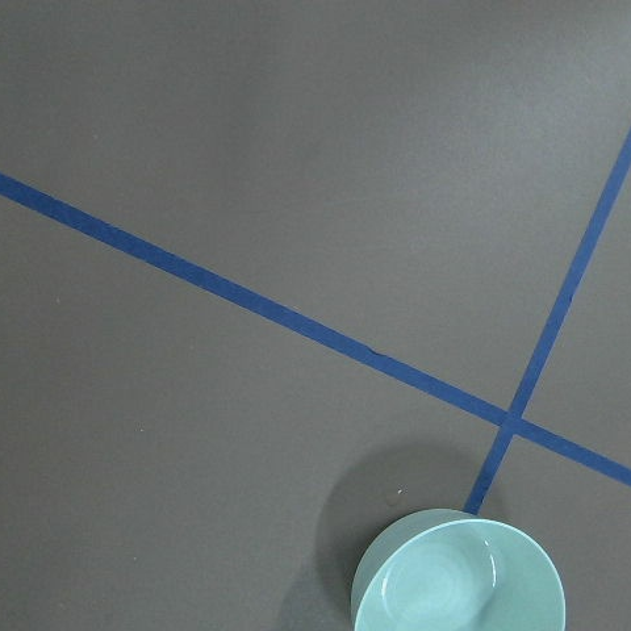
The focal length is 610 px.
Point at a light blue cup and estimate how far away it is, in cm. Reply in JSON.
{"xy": [443, 571], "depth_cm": 36.0}
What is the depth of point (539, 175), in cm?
35.8
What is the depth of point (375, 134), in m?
0.339
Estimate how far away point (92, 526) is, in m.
0.328
